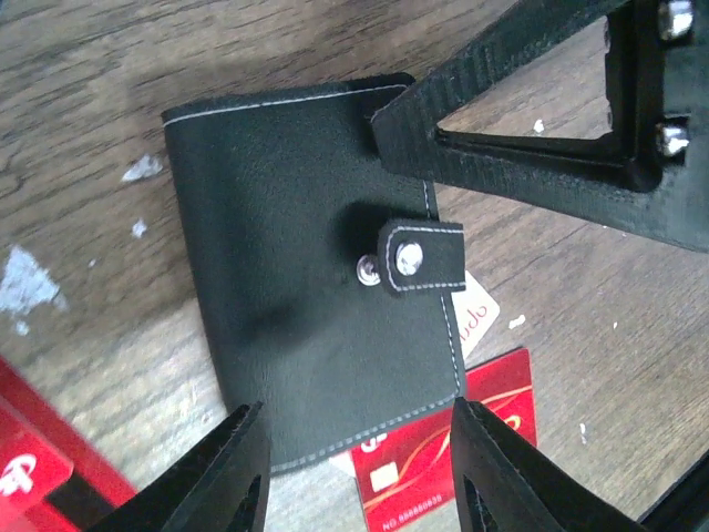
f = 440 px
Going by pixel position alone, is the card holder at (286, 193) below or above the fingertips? Above.
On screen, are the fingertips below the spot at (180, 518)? No.
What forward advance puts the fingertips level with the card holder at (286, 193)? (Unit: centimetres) 4.0 centimetres.
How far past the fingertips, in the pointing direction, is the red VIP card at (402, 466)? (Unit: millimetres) 49 millimetres.
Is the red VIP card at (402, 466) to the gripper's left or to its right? Right.
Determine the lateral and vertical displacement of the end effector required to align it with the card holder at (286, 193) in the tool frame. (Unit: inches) Left 0.8 inches, then up 1.6 inches.
